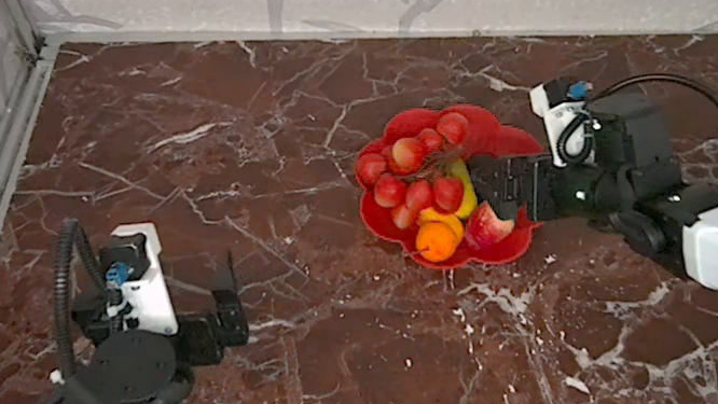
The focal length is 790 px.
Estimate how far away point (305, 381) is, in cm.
89.9
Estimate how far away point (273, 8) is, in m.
1.245
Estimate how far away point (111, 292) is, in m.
0.591
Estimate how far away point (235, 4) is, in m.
1.237
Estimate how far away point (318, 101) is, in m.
1.161
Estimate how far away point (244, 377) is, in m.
0.899
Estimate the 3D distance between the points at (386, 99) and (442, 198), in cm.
27.1
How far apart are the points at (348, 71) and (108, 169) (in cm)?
37.4
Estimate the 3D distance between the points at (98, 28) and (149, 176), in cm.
32.1
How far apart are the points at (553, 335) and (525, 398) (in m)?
0.086
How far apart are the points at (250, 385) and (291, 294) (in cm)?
11.7
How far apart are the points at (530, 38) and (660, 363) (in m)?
0.526
